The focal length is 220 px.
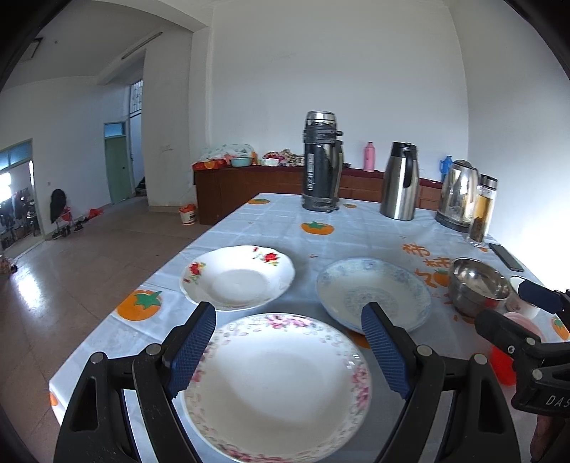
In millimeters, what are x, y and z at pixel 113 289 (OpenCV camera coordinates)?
(-1606, 404, 1518)

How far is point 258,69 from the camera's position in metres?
2.22

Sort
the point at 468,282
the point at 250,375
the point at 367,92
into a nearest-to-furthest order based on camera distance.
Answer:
the point at 250,375
the point at 468,282
the point at 367,92

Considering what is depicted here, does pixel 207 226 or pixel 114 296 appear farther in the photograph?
pixel 207 226

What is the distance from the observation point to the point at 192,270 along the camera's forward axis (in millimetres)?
337

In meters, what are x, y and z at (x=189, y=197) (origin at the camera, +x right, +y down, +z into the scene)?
(-1.566, -0.775, 3.210)

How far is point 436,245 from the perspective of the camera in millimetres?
486

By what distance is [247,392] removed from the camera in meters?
0.18

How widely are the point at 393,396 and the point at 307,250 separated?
33.3 cm

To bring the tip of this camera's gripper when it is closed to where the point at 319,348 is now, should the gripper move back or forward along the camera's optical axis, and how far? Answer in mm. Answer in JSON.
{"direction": "forward", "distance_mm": 92}

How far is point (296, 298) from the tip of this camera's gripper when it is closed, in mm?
193

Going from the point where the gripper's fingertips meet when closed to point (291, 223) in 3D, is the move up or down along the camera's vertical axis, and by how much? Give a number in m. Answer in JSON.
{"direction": "up", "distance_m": 0.094}

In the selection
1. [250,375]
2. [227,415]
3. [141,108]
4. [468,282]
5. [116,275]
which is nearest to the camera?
[227,415]

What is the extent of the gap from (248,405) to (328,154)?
0.66 m

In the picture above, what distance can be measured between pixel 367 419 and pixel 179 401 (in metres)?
0.18

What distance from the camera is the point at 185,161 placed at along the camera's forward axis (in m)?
3.00

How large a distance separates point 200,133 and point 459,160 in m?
3.18

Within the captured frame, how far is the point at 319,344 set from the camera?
224 mm

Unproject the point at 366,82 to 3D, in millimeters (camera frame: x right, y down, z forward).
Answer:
(957, -1984, 2002)

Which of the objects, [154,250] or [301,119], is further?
[301,119]

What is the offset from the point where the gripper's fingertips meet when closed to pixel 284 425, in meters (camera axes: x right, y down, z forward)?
(-0.003, 0.125, 0.016)

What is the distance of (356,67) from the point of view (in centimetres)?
193.5

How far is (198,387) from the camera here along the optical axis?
0.545ft

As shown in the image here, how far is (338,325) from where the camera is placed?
26.6 centimetres

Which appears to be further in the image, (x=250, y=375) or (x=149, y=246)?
(x=149, y=246)

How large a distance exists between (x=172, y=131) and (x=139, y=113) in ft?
9.34

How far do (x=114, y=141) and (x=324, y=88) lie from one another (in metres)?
5.28
